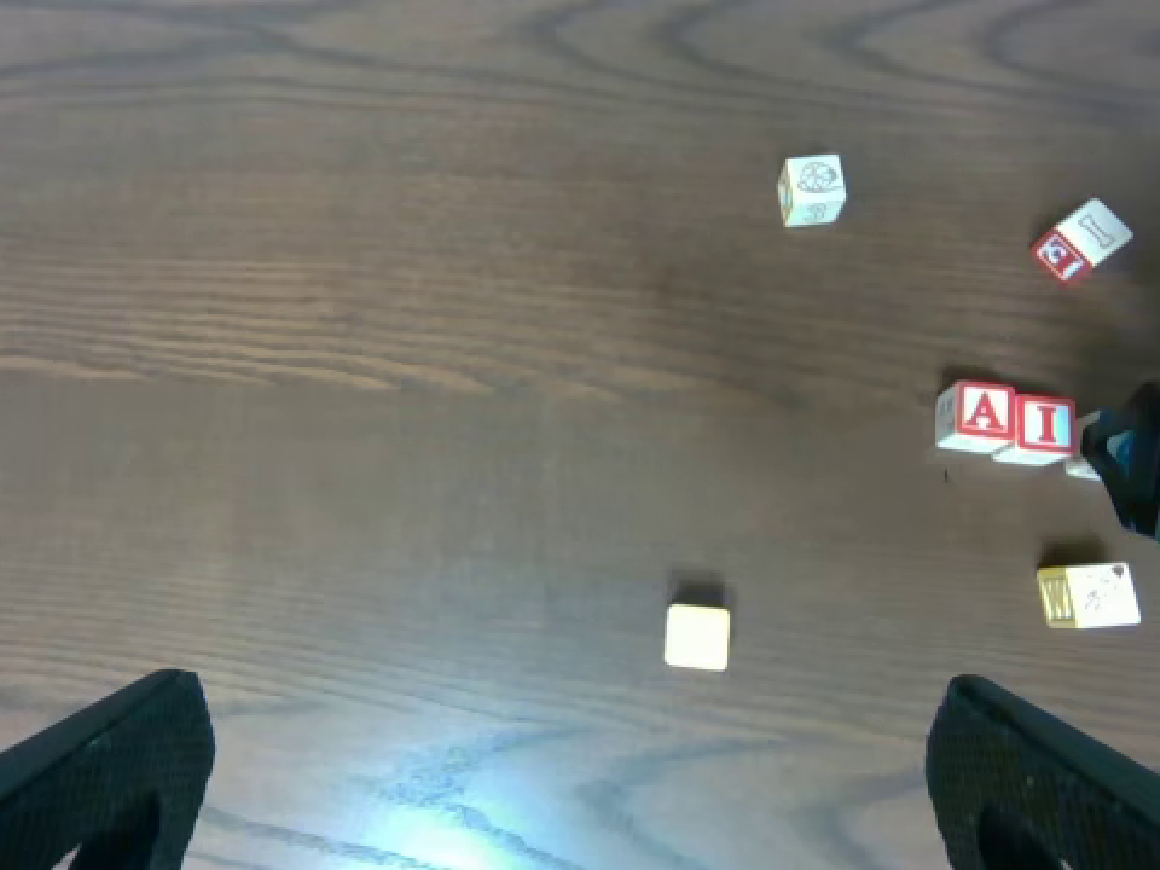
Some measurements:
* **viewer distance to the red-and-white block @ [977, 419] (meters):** 0.405
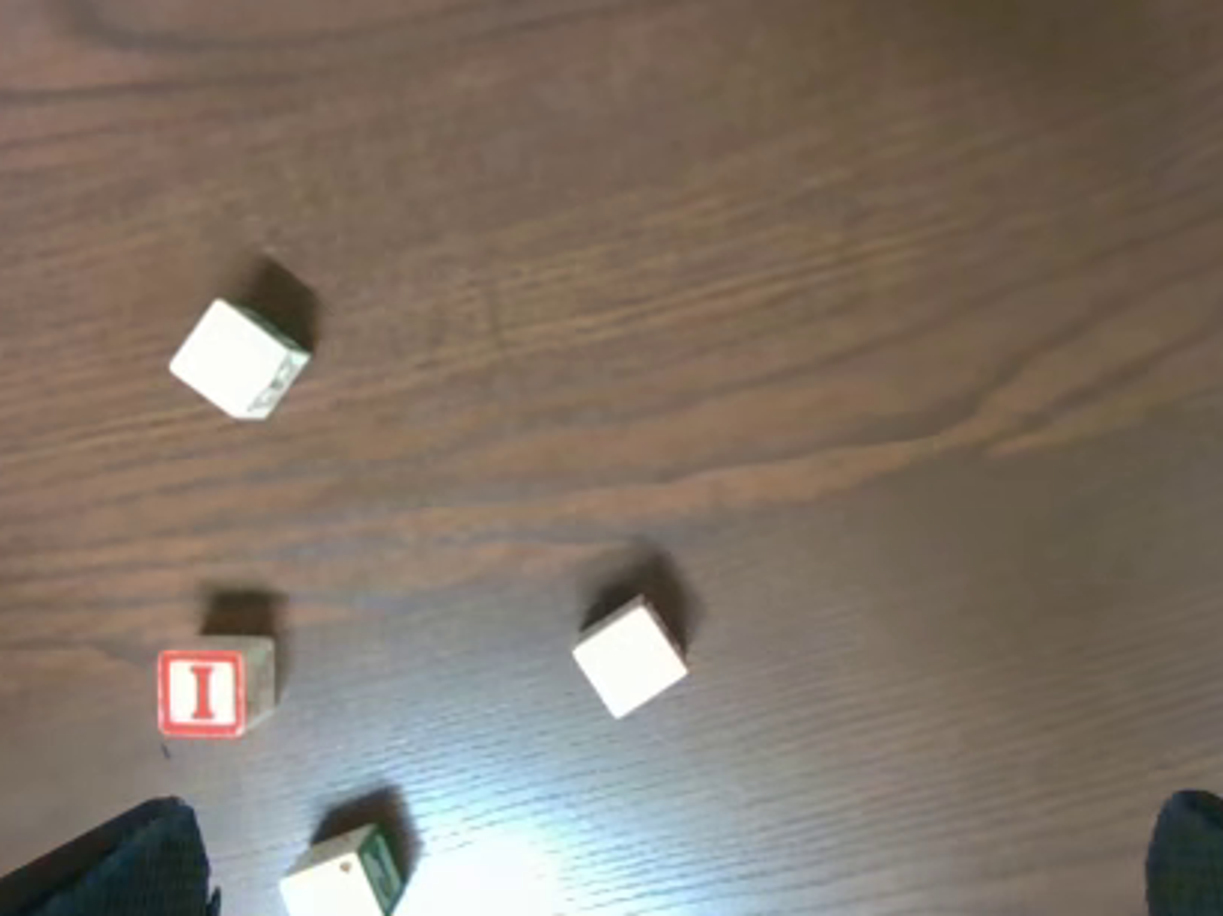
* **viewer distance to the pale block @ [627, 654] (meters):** 0.343
